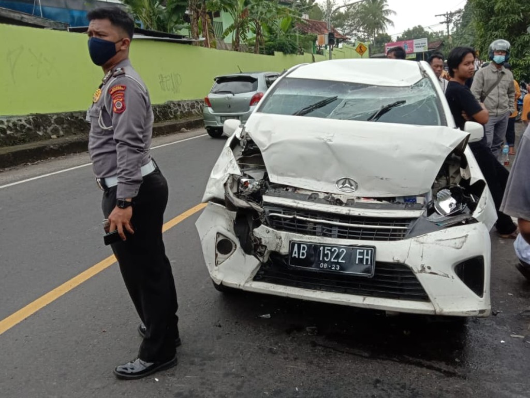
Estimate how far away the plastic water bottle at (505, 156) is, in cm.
844.5
